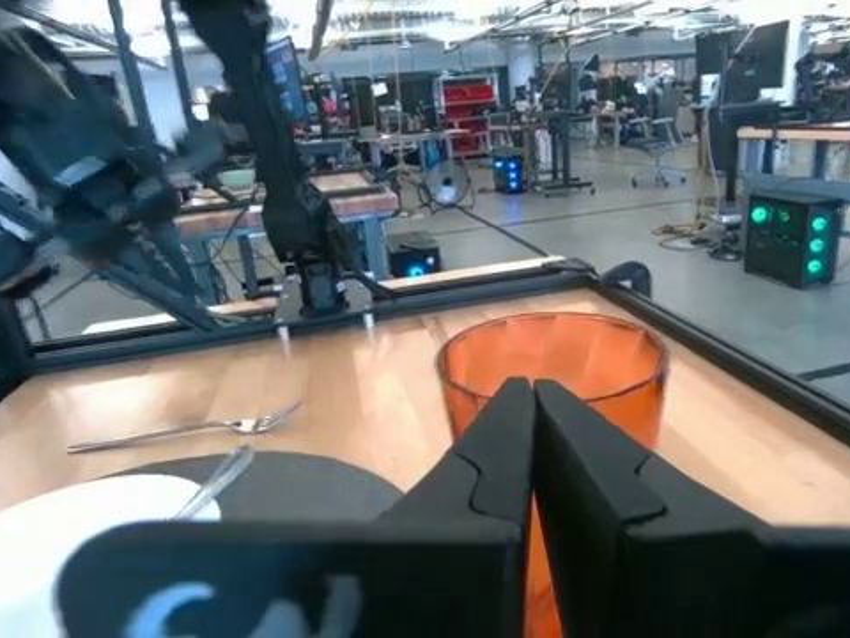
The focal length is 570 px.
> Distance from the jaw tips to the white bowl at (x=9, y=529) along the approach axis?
18 centimetres
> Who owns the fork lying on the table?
Can't tell from the photo
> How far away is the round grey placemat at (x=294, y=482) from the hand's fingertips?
41 centimetres
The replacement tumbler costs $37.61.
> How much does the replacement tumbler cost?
$37.61
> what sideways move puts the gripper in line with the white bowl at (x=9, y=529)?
left: 29 centimetres
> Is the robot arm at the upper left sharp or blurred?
The robot arm at the upper left looks blurred.
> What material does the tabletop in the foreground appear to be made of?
Wood
